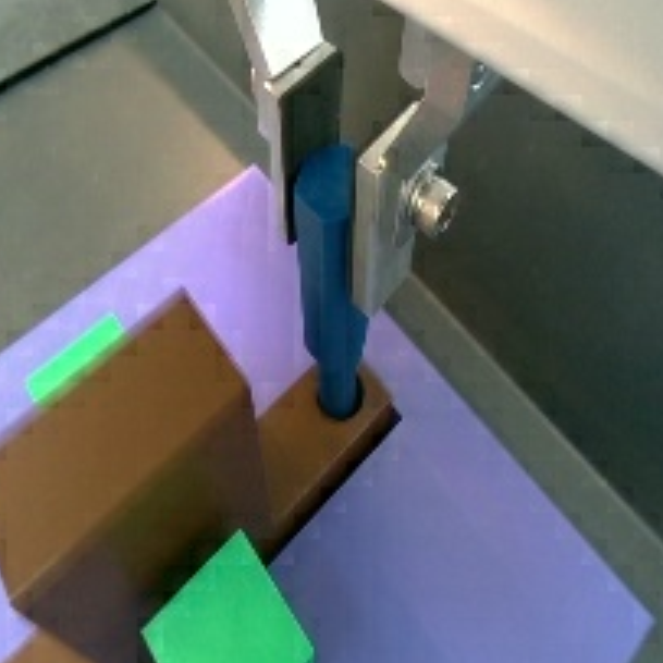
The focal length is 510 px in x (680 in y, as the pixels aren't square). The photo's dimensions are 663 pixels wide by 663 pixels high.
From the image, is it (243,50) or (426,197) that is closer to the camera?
(426,197)

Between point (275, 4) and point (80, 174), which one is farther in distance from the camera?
point (80, 174)

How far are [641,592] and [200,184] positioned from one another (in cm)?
30.1

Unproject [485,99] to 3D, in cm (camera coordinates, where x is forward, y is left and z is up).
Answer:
(25.1, -7.4, 8.4)

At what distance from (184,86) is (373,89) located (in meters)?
0.165

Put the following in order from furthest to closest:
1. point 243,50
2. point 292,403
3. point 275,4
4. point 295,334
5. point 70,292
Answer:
point 243,50, point 70,292, point 295,334, point 292,403, point 275,4

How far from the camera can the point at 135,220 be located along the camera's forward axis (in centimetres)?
32.4

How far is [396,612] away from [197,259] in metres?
0.147

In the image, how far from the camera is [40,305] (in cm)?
29.2

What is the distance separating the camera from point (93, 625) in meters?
0.116

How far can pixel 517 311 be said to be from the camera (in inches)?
10.51

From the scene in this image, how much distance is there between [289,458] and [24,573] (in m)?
0.101

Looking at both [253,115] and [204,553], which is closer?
[204,553]

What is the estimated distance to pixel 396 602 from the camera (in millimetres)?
175

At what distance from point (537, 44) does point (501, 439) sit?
0.710ft

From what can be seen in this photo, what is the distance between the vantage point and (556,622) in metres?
0.174

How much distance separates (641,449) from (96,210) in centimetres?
32.6

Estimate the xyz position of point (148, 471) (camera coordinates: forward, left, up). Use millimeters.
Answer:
(109, 40, -23)

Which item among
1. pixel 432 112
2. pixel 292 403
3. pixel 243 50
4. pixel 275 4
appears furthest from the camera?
pixel 243 50

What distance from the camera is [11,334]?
0.282 m

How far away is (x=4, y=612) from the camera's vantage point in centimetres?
16.8

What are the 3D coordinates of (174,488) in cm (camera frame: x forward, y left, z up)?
(11.4, 3.6, -2.7)

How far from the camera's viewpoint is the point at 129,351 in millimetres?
123
